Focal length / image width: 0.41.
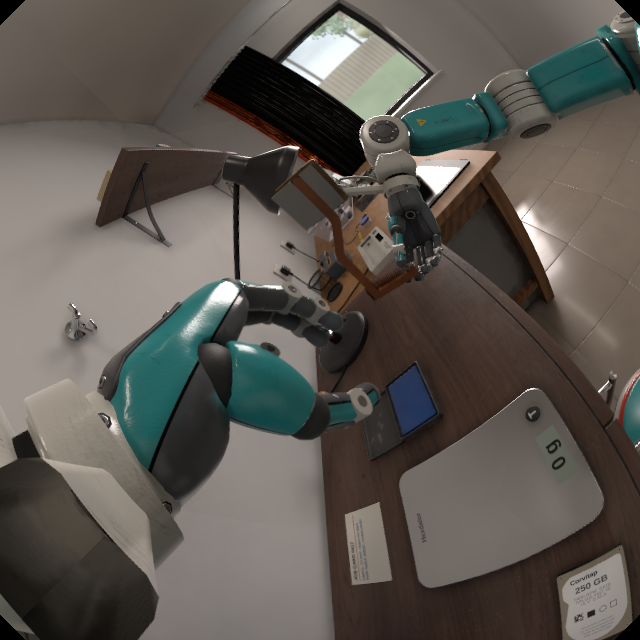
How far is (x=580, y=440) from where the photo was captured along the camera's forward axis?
14.9 centimetres

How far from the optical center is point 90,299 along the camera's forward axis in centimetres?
36.6

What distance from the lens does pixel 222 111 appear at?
62.88 inches

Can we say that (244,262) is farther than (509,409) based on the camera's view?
Yes

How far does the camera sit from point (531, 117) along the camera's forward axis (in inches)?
6.36

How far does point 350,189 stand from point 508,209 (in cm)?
71.2

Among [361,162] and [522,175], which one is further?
[361,162]

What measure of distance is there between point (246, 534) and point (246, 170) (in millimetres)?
585

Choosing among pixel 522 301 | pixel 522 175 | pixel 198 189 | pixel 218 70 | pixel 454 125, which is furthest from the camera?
pixel 218 70

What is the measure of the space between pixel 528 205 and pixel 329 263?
135.4cm

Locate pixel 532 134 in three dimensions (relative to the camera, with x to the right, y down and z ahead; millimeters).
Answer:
(271, -237, 194)

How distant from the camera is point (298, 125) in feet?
5.49

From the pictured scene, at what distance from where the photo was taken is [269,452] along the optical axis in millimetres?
431

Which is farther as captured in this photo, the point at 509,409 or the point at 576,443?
the point at 509,409

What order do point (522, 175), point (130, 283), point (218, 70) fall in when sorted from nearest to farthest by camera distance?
point (130, 283)
point (522, 175)
point (218, 70)

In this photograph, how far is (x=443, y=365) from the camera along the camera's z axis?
0.37m

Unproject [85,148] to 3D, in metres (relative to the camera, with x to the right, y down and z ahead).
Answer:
(-1.037, -0.759, 0.642)

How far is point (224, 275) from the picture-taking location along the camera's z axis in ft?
2.46

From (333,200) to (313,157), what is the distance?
2.07 metres

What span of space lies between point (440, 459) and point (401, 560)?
0.500ft

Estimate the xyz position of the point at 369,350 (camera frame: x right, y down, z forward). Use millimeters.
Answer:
(105, 65, 550)

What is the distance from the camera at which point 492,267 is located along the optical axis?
0.85m

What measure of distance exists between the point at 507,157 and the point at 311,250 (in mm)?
1826
